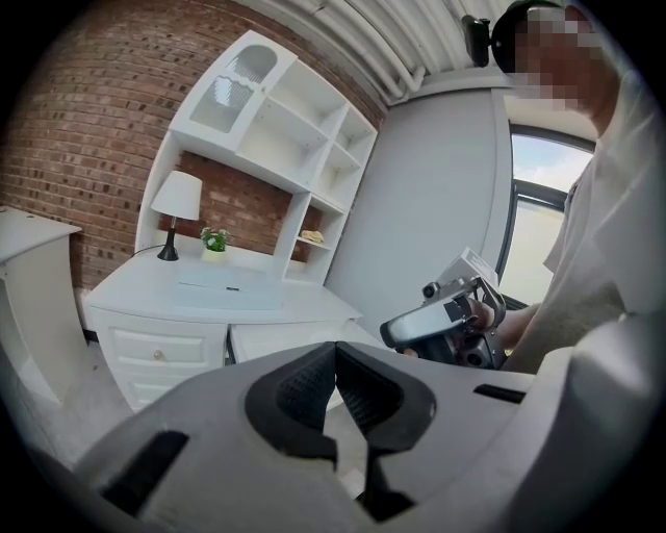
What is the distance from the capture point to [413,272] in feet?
3.049

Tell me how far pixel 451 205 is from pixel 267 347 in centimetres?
119.8

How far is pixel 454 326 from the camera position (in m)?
0.121

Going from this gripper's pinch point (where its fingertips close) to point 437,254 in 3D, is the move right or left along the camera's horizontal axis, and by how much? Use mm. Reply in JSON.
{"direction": "right", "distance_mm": 615}

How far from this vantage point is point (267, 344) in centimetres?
49.2

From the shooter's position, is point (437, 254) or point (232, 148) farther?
point (437, 254)

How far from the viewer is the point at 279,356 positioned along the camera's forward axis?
0.277 feet

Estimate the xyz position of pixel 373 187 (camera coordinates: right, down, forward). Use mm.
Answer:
(347, -680, 1262)

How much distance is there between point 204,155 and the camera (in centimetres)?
56.0

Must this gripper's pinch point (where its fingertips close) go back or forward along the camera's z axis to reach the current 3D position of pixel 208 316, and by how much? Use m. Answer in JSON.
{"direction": "forward", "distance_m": 0.228}

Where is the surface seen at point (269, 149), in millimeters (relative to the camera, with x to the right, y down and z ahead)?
(-376, -684, 757)

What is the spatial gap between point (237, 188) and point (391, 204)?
41.86 inches

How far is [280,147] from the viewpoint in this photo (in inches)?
31.15

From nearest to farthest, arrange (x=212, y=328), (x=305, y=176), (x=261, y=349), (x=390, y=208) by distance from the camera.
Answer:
(x=212, y=328), (x=261, y=349), (x=305, y=176), (x=390, y=208)

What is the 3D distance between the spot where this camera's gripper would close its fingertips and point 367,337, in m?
0.650

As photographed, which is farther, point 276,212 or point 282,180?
point 276,212

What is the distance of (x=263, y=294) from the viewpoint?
56.6 cm

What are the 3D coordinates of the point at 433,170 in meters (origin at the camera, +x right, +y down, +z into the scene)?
(0.706, -0.675, 0.894)

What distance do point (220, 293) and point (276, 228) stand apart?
70.7cm

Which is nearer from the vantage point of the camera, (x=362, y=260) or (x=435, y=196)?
(x=435, y=196)

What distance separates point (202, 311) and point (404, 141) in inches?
67.63

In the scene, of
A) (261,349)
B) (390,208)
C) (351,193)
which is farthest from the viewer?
(390,208)

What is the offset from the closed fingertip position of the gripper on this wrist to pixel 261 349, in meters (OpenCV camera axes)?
(-0.248, 0.227, 0.353)

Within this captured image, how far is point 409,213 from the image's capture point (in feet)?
3.283

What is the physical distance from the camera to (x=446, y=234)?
2.645ft

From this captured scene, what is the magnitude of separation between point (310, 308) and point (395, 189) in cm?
106.8

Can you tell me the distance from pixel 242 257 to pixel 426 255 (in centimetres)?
111.6
